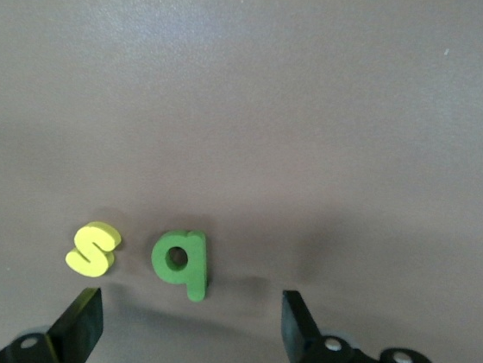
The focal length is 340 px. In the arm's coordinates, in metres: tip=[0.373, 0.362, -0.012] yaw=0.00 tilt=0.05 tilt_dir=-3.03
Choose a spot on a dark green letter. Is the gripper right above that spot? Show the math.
Dark green letter: pixel (182, 262)
Spot straight below the gripper: (194, 300)
Offset right in the picture ≈ -0.006 m
Offset up in the picture ≈ 0.020 m
Picture right, in the arm's axes = (cos(yaw), sin(yaw)) = (cos(0.00), sin(0.00)) = (1.000, 0.000)
Picture up, in the arm's axes = (-sin(yaw), cos(yaw)) = (0.000, 1.000)
Move = offset right × picture right + offset up × picture up = -0.006 × (1.000, 0.000) + 0.020 × (0.000, 1.000) = (-0.006, 0.020) m
New position = tip + move = (0.373, 0.362) + (-0.006, 0.020) = (0.367, 0.382) m
Length of the move = √((-0.006)² + 0.020²) = 0.021 m
Lined up (within 0.02 m)? 0.021 ≥ 0.02, so no
